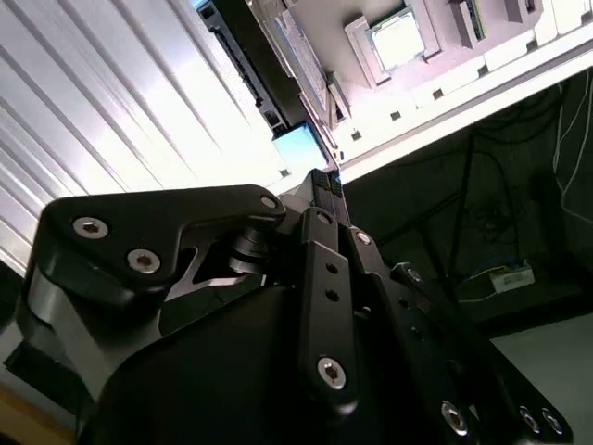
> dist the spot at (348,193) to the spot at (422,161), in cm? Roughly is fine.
27 cm
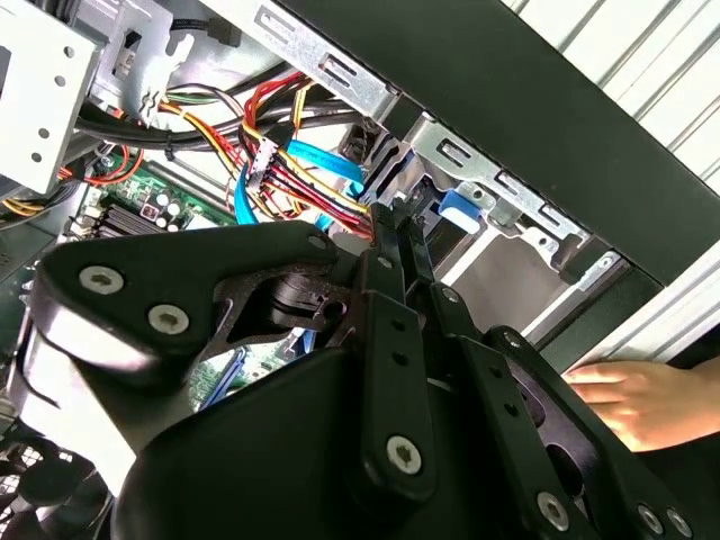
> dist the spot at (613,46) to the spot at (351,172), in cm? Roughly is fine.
21 cm
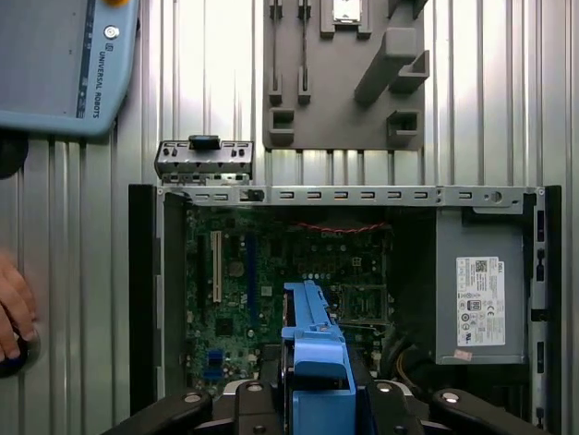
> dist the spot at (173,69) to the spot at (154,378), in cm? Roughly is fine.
37 cm
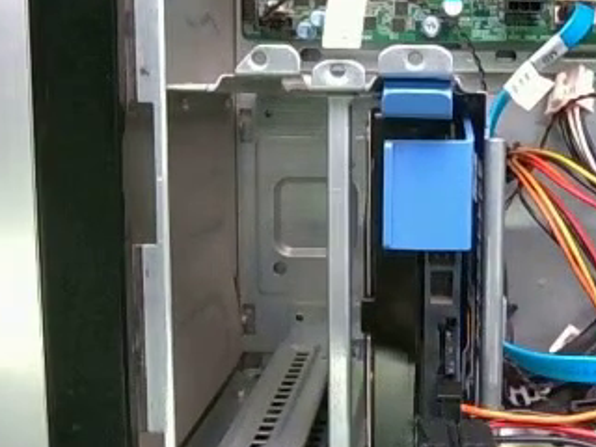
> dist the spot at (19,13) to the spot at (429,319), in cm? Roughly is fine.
26 cm
